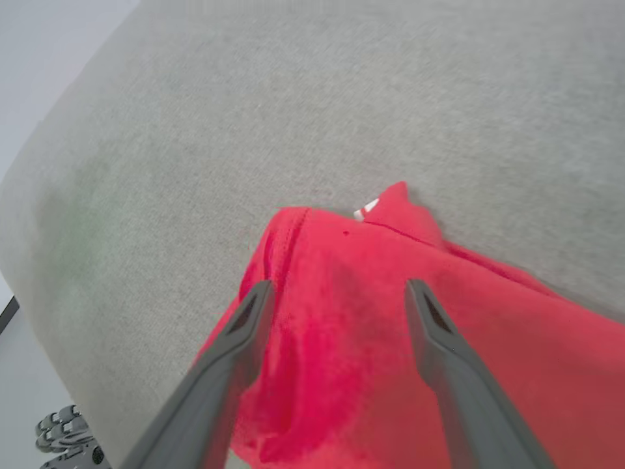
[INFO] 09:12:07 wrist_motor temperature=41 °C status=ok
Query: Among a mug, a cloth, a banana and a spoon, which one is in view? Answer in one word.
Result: Cloth
Query: depth of the garment at (502, 365)
Tell me briefly.
Result: Maybe 12.4 cm.
Query: Camera distance of the spot at pixel (566, 238)? Tell me briefly.
Result: Depth: 14.8 cm.
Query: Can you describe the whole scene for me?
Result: A bright red piece of fabric lies on a plain grey surface with a curved edge. Two dark, blurry gripper fingers reach in from the bottom of the view. Beyond the edge at the left there is a pale area, with a grey and black object in the lower corner.
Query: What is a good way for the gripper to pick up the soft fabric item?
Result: Pinch a raised fold and lift gently.
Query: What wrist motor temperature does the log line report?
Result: 41 °C
Query: Tell me how far into the scene the spot at pixel (499, 355) sits, measured from the camera. Tell me briefly.
Result: 12.8 cm.
